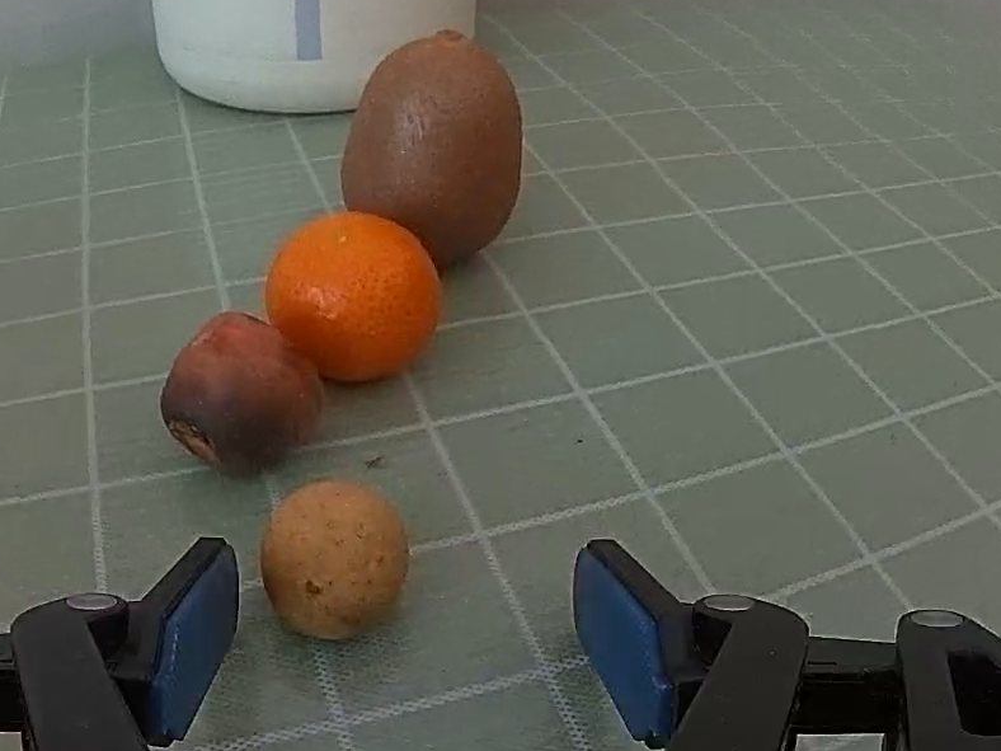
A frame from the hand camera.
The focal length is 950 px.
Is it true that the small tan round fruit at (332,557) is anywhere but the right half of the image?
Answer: yes
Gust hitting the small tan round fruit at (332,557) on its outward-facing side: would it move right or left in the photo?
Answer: right
